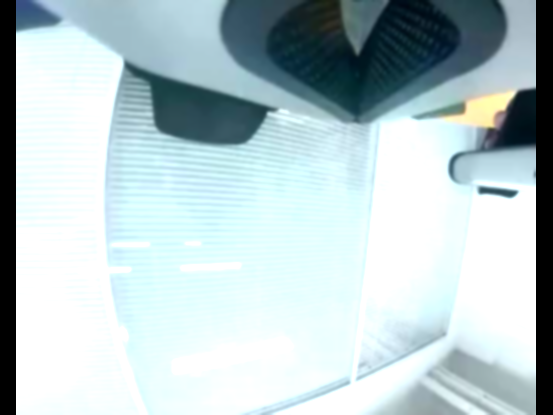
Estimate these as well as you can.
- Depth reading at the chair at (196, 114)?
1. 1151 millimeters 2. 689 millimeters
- 2.
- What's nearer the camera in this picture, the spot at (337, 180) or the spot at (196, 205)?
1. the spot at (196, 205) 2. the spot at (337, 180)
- 1.
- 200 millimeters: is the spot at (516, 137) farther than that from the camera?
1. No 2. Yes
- 1.
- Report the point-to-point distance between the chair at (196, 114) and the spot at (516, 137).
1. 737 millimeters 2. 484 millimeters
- 1.
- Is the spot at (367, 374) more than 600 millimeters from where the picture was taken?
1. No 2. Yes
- 2.
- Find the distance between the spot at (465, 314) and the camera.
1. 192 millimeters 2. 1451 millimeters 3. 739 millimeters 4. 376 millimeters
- 2.
